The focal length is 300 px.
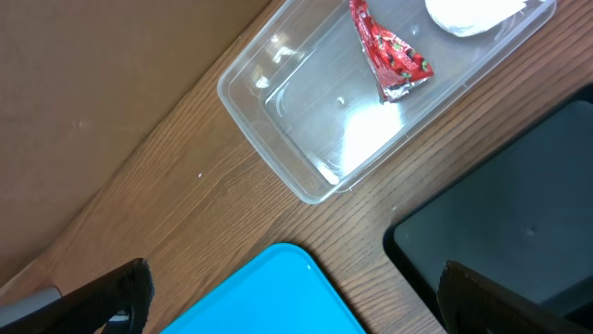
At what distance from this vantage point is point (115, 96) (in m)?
0.406

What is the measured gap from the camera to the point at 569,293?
31.0 cm

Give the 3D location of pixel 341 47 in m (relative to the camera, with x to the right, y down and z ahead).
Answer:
(0.063, -0.156, 0.398)

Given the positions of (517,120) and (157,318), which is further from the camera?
(157,318)

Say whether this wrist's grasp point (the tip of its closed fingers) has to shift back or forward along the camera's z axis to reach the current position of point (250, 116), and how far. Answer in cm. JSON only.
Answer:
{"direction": "forward", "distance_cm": 28.3}

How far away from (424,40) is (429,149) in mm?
132

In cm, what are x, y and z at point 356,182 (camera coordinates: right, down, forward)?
(8.2, 2.2, 39.4)

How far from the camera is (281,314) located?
42.6 cm

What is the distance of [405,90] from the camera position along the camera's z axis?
349 millimetres

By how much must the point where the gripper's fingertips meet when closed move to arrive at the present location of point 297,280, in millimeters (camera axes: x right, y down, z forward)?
(6, 125, 323)

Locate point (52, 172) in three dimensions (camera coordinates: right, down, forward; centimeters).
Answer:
(-36.4, 1.0, 44.8)

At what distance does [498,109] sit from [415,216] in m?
0.153

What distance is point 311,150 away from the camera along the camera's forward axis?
0.413 metres

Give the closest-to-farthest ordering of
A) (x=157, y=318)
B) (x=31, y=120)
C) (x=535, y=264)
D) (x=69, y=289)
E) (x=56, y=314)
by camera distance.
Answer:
(x=56, y=314) < (x=535, y=264) < (x=31, y=120) < (x=157, y=318) < (x=69, y=289)

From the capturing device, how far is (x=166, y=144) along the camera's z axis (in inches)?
20.12

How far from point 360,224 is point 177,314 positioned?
34.5cm

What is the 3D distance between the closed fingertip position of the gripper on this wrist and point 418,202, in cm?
31.1

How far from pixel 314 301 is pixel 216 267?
164mm

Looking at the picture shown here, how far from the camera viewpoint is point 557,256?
313mm

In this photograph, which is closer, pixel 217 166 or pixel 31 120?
pixel 31 120

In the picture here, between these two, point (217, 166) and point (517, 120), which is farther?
point (217, 166)

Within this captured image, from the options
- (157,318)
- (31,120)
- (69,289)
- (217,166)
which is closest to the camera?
(31,120)

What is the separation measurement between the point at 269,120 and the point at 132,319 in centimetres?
36.3

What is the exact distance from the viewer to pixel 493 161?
13.22 inches

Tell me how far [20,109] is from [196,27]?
0.734 ft

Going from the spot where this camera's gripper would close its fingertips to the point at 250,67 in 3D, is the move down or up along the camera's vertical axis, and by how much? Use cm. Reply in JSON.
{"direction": "up", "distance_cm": 15.2}

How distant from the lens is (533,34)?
32.5 cm
